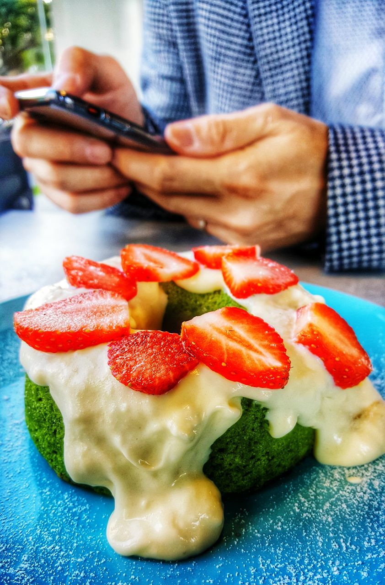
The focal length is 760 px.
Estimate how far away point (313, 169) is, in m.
0.35
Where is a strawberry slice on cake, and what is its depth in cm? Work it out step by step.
Location: (74, 322)
Opposite edges: (16, 332), (128, 313)
Size in the image = sqrt((128 - 16)^2 + (332 - 313)^2) = 114 px
Physical size ≈ 3.6 cm
Distance = focal length * physical size / size in the image = 760 * 3.6 / 114 = 24.0 cm
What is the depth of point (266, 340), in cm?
23.0
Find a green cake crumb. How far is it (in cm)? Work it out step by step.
Location: (228, 450)
Opposite edges: (25, 390), (313, 441)
Size in the image = sqrt((313 - 25)^2 + (441 - 390)^2) = 292 px
Physical size ≈ 9.4 cm
Distance = focal length * physical size / size in the image = 760 * 9.4 / 292 = 24.5 cm
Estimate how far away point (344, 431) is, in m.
0.25
